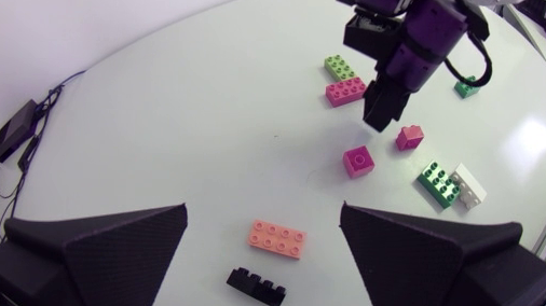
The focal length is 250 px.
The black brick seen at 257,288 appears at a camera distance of 228 millimeters.
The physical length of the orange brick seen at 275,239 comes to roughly 63 millimeters.
